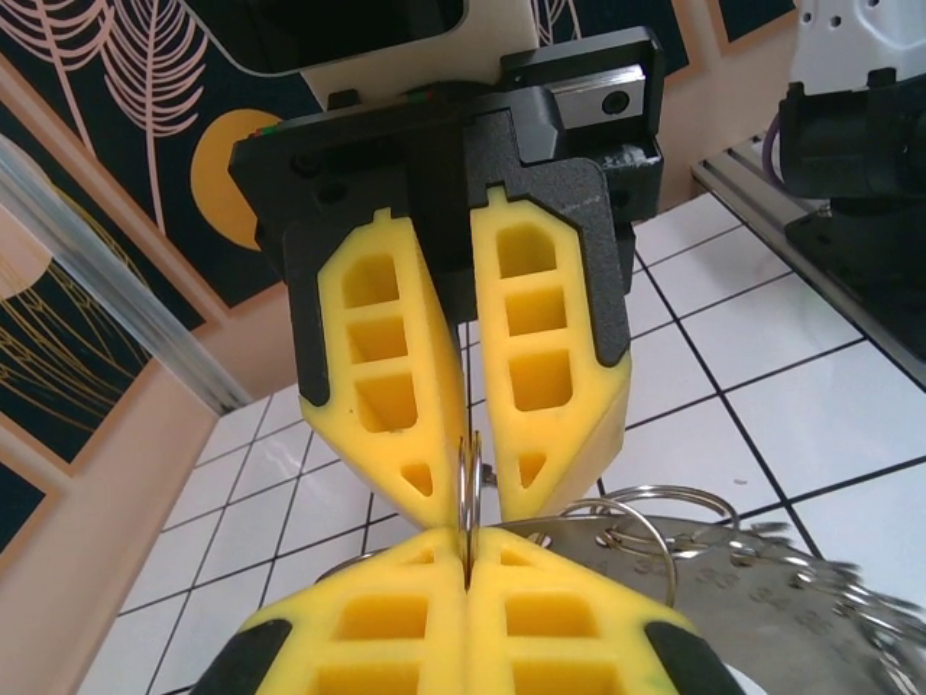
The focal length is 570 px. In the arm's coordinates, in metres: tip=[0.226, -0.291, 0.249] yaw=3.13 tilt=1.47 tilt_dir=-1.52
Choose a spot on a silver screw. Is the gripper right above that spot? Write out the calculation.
Silver screw: at (625, 102)
Where the gripper would land: below the image
Offset right in the image ≈ 0.059 m
Offset up in the image ≈ 0.082 m
Image right, in the arm's axes = (cos(yaw), sin(yaw)) = (cos(3.13), sin(3.13)) = (-1.000, 0.012)
Image up, in the arm's axes = (-sin(yaw), cos(yaw)) = (-0.012, -1.000)
Move = offset right · image right + offset up · image up = 0.059 · (-1.000, 0.012) + 0.082 · (-0.012, -1.000) = (-0.060, -0.081) m
New position = tip + move = (0.226, -0.291) + (-0.060, -0.081) = (0.166, -0.372) m
Distance to move = √((-0.060)² + (-0.081)²) = 0.101 m
Lined up (within 0.02 m)? 0.101 ≥ 0.02, so no
